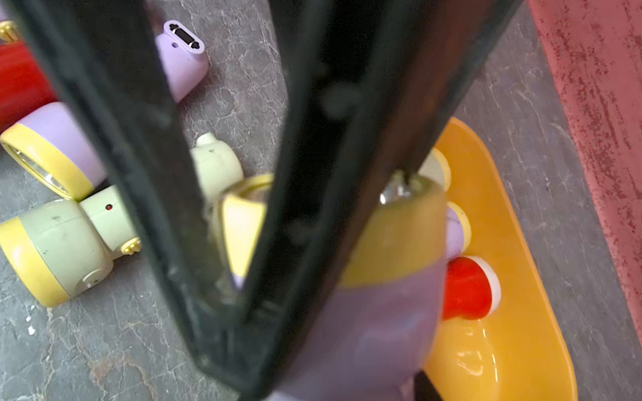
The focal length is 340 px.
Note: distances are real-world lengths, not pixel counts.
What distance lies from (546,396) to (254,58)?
0.344 m

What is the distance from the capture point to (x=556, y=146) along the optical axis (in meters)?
0.440

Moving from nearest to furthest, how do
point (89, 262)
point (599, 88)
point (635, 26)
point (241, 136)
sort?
point (89, 262) → point (241, 136) → point (635, 26) → point (599, 88)

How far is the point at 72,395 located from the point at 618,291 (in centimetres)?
55.7

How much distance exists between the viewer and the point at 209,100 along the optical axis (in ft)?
0.855

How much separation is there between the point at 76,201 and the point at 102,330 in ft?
0.230

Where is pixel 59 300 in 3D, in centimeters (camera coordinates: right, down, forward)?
(-12.9, 4.6, 17.1)

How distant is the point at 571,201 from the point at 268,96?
1.311 feet

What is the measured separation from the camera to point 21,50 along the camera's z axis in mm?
186

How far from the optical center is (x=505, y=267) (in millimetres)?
275

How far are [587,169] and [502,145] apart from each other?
0.192m

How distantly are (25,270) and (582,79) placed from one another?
0.640 metres

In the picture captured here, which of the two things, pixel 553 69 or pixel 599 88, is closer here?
pixel 599 88

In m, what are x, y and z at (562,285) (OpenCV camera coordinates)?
(0.276, 0.090, 0.374)

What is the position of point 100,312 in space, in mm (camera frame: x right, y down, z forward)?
(-127, 61, 200)

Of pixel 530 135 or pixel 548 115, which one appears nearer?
pixel 530 135

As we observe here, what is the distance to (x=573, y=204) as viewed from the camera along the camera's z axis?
1.385 ft

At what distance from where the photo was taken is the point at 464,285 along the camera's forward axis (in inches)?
10.16

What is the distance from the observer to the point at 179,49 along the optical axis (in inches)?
8.75

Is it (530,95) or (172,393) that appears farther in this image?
(530,95)

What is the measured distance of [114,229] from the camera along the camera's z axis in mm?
180

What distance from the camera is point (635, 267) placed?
0.431m

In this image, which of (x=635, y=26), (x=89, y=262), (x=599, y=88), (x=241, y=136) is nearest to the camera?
(x=89, y=262)
